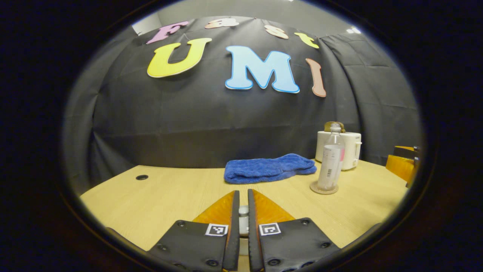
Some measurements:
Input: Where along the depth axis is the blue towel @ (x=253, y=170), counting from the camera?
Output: 40.2 cm
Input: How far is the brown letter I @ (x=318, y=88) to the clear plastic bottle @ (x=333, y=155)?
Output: 54.8 cm
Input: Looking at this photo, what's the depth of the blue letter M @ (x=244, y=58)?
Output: 46.7 cm
